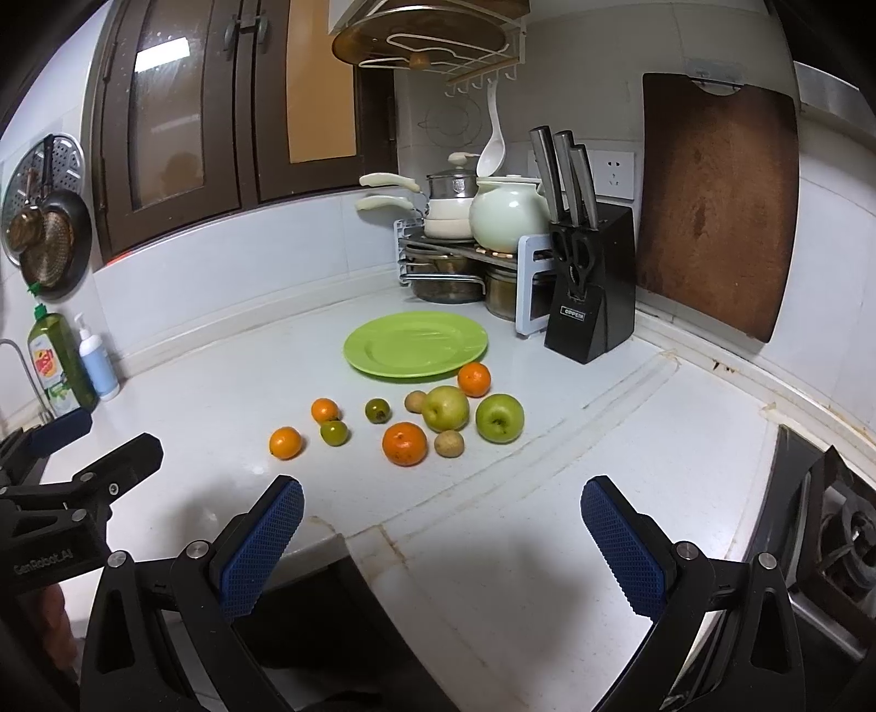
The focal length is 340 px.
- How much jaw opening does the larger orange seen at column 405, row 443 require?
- 1.7 inches.
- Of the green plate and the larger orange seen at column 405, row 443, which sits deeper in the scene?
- The green plate.
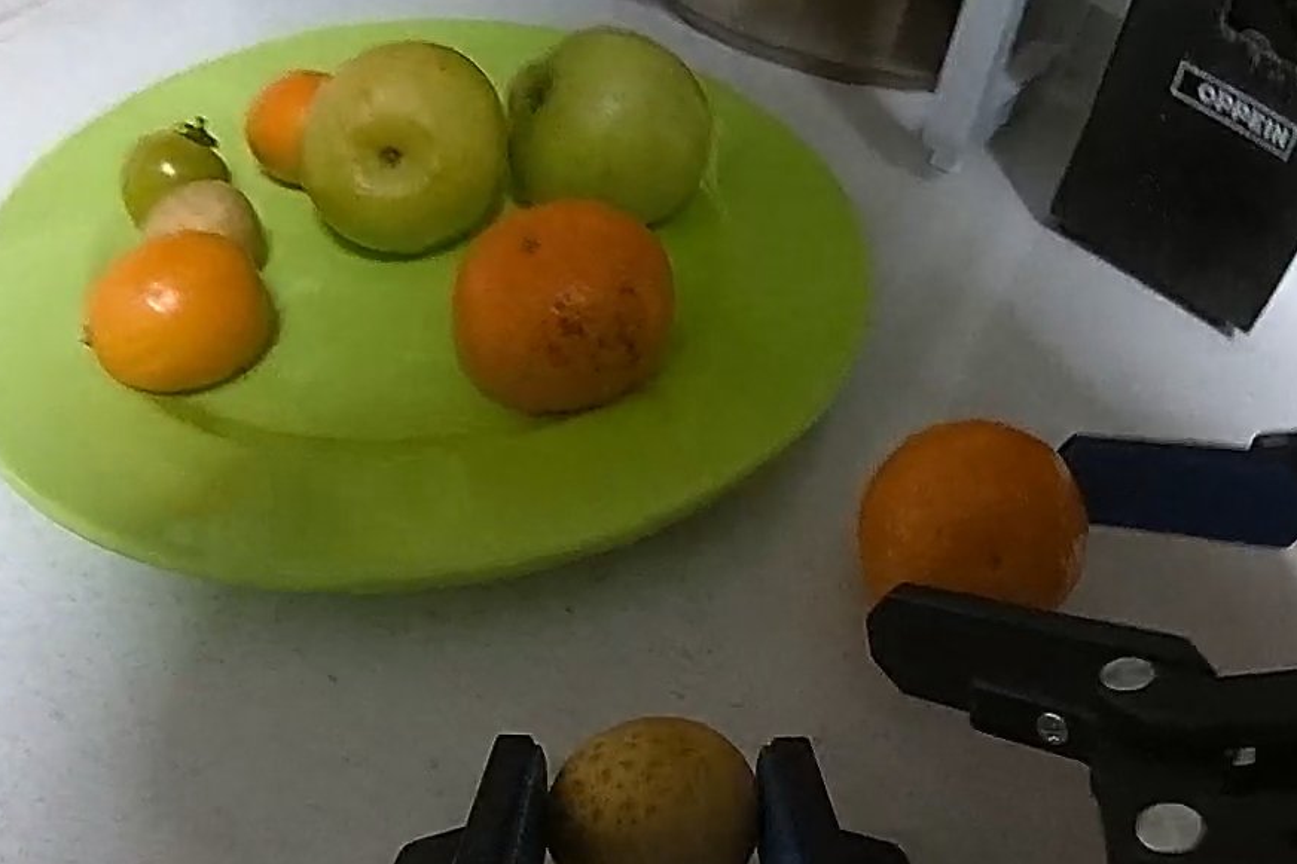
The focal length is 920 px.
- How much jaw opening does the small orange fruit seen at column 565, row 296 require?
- 1.6 inches.
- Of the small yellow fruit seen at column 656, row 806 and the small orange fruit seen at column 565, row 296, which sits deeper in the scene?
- The small orange fruit.
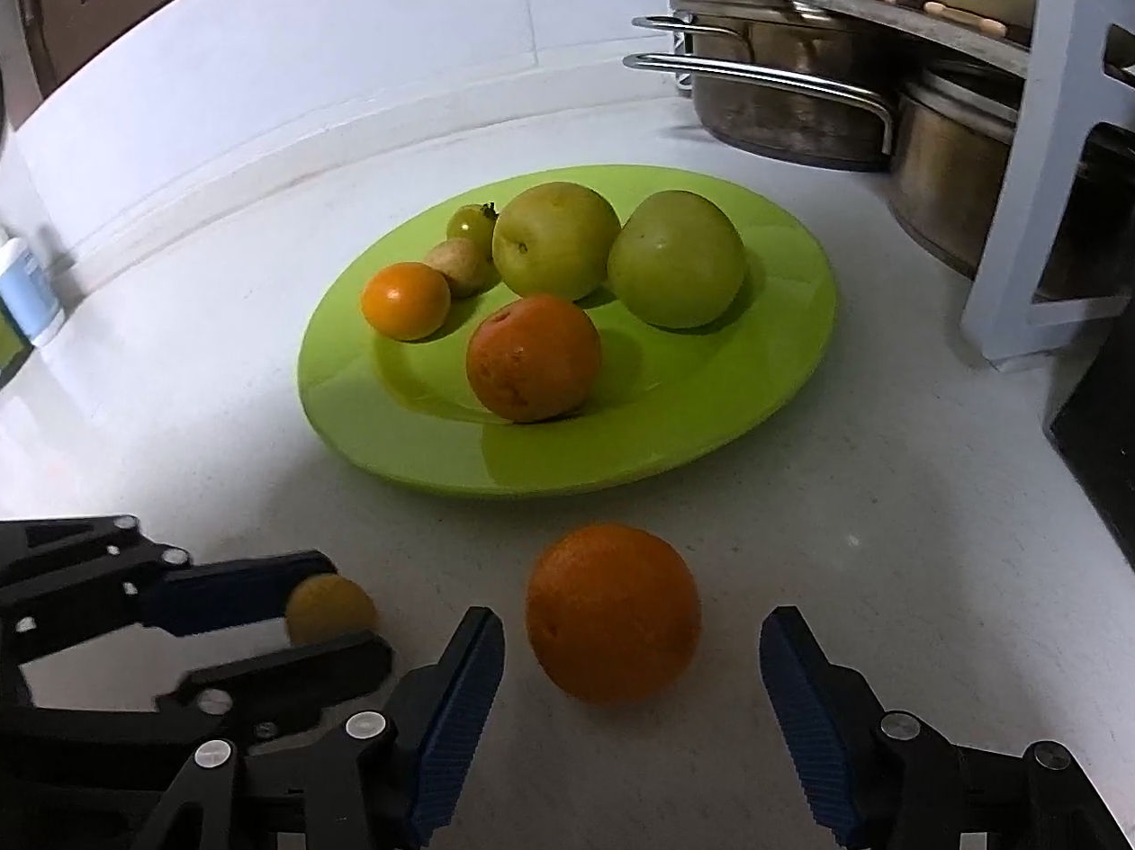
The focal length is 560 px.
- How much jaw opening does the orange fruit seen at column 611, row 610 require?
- 1.5 inches.
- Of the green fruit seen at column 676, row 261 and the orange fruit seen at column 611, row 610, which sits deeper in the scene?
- The green fruit.
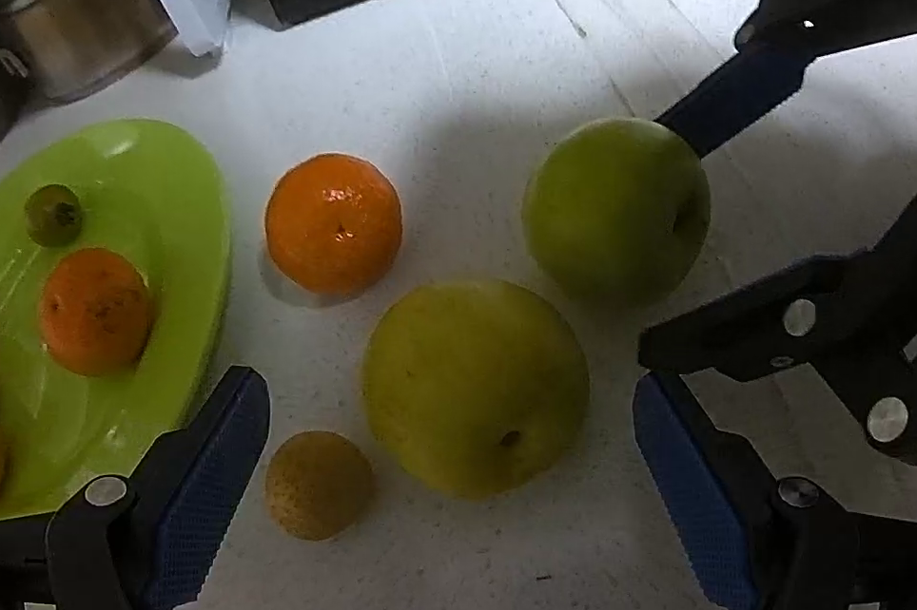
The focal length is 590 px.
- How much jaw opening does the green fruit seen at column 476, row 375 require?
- 1.9 inches.
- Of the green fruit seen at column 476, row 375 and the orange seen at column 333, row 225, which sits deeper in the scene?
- The orange.
